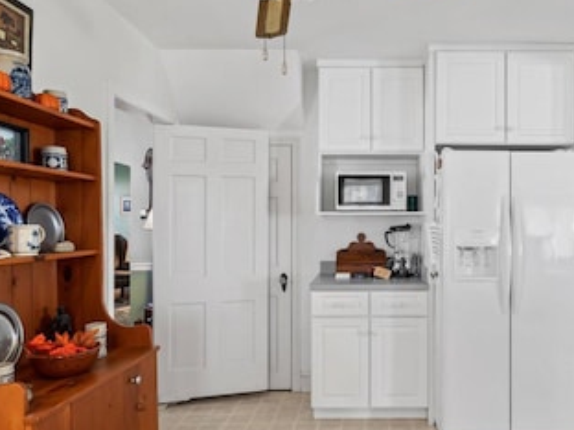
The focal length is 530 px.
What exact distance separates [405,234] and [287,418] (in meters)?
1.59

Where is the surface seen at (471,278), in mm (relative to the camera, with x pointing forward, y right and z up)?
(3131, 1149, -390)

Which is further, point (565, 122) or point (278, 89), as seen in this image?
point (278, 89)

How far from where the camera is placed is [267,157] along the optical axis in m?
4.13

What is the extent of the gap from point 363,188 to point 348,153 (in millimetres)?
274

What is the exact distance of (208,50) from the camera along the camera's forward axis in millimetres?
3735

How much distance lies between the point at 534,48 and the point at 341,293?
81.3 inches

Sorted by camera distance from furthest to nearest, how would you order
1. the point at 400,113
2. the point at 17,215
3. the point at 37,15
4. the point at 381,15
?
the point at 400,113, the point at 381,15, the point at 37,15, the point at 17,215

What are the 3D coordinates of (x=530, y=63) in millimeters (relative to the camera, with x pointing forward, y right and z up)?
(3314, 1616, 1002)

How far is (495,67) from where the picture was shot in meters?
3.35

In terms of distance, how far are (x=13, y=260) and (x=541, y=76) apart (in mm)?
3126

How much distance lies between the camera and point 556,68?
3.29 metres

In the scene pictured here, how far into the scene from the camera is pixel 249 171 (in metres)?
4.09

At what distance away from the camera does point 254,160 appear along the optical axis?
13.5ft

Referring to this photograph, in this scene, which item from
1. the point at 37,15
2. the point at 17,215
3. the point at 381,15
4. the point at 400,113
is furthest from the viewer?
the point at 400,113

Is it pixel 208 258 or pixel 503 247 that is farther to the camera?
pixel 208 258

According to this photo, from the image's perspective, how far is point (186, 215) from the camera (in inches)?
157

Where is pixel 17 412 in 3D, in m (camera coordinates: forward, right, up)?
(1.53, -0.71, -0.53)

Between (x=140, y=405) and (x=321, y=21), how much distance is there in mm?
2204

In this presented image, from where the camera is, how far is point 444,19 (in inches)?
117

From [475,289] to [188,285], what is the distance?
2.04 metres

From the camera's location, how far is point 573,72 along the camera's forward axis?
3.27 metres

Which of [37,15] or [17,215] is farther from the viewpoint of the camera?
[37,15]
